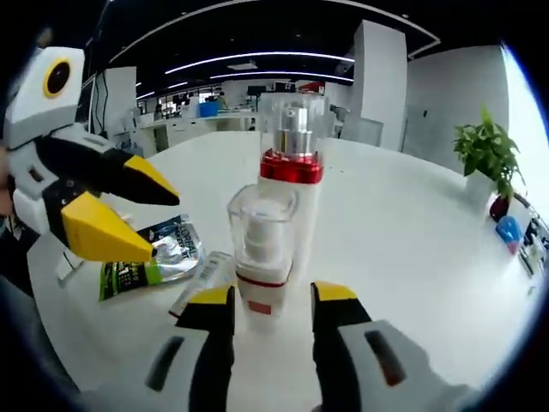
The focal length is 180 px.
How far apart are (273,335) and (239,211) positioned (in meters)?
0.12

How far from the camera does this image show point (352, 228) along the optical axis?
0.828 ft

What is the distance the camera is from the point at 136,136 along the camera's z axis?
101.31 inches

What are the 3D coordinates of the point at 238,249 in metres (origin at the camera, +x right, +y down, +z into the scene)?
(-0.016, 0.021, 0.084)

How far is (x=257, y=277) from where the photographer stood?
8.4cm

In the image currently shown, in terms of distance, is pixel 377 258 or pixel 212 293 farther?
pixel 377 258

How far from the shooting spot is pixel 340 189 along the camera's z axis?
36.5 cm

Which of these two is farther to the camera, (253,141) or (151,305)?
(253,141)

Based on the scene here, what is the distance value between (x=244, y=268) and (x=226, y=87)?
6.17 meters

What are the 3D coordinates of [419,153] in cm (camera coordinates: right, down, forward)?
(236.3, -84.4, 211.5)

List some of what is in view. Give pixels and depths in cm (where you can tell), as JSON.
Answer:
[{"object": "white table", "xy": [412, 257], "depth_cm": 19.3}, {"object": "tall red-collared pump bottle", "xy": [292, 172], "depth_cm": 9.7}, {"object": "small clear-capped bottle", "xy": [260, 249]}, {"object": "foil sachet", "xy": [176, 257], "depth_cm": 18.9}]

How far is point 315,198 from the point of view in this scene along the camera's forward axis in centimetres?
10.7

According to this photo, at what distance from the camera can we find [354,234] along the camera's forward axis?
24.0 cm

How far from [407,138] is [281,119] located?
3.48 metres

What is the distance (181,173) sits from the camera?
1.381 feet

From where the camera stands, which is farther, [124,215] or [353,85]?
[353,85]

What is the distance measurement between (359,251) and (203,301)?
0.655ft

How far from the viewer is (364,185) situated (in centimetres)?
38.8
